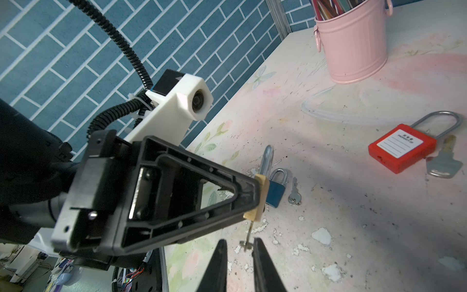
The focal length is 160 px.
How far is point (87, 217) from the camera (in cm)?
8.8
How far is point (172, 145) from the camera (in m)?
0.107
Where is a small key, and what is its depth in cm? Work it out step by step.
Pixel: (295, 197)
Edges: (294, 203), (296, 180)
Span in the image = sqrt((296 - 294)^2 + (203 - 180)^2) = 23 px
Actual span ≈ 3.6 cm
Distance from the camera = focal length * actual span / span in the image = 160 * 3.6 / 23 = 25.0 cm
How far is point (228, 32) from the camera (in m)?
0.579
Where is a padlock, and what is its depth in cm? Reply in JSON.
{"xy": [404, 145], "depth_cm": 19.1}
